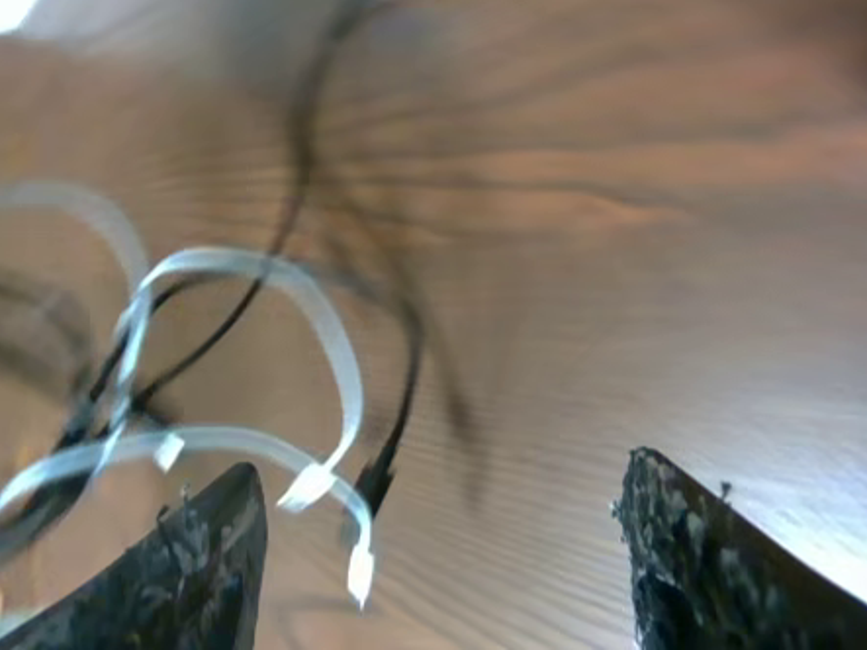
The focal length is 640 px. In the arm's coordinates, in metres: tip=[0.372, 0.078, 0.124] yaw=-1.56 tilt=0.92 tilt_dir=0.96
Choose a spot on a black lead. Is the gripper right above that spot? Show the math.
Black lead: at (404, 400)
Where the gripper would land: (756, 433)
Offset right in the picture ≈ -0.155 m
Offset up in the picture ≈ -0.004 m
Picture right, in the arm's axes = (cos(yaw), sin(yaw)) = (cos(-1.56), sin(-1.56)) = (0.011, -1.000)
Picture up, in the arm's axes = (-sin(yaw), cos(yaw)) = (1.000, 0.011)
Move = offset right * picture right + offset up * picture up = -0.155 * (0.011, -1.000) + (-0.004) * (1.000, 0.011) = (-0.006, 0.155) m
New position = tip + move = (0.372, 0.078) + (-0.006, 0.155) = (0.366, 0.233) m
Length of the move = sqrt((-0.006)^2 + 0.155^2) = 0.155 m
Lined up (within 0.02 m)? 0.155 >= 0.02, so no
